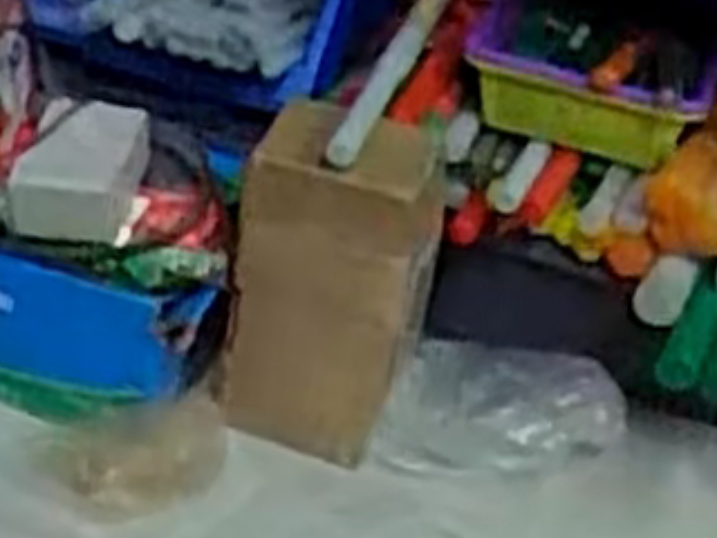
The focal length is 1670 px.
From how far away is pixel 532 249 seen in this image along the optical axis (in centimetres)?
131.3

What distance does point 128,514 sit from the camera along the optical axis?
119.8 cm

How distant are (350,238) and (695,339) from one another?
285mm

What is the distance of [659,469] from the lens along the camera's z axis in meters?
1.316

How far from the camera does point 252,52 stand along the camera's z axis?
1.351m

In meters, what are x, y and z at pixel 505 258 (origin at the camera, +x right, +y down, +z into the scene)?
(0.116, -0.008, 1.324)

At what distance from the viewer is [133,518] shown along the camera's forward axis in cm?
119.4

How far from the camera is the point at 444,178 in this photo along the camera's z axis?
1.333m

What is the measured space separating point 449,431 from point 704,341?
0.206m

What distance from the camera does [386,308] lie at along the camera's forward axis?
48.18 inches

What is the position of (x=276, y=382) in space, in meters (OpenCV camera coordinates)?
(-0.063, 0.087, 1.281)

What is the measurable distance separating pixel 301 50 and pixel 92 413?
341 millimetres

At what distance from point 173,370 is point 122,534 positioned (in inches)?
6.33

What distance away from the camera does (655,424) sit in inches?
52.25

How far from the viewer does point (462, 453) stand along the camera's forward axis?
4.226 feet

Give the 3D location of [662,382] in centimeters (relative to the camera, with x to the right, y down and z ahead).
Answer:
(23.4, 8.7, 129.1)

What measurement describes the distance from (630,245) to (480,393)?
183 millimetres

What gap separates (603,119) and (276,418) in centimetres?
33.9
